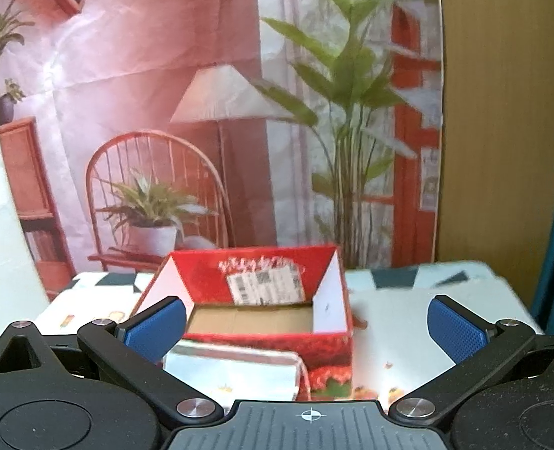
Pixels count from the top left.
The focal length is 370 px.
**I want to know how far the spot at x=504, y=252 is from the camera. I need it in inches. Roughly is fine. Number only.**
32

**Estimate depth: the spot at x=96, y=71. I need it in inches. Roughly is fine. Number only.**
32

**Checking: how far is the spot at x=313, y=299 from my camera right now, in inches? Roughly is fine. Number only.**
27

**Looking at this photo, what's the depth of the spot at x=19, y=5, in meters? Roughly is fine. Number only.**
0.74

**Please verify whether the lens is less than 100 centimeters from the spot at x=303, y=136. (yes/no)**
Yes.

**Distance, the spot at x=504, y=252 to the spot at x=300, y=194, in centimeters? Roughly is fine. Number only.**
54

